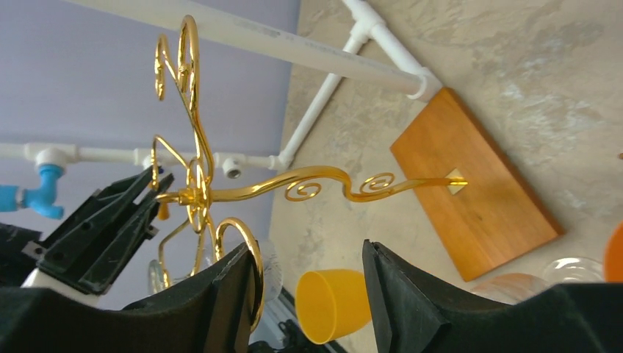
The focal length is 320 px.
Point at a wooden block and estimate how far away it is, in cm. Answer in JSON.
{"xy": [494, 222], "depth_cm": 35.1}
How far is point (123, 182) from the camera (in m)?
0.339
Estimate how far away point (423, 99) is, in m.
0.415
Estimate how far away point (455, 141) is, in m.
0.390
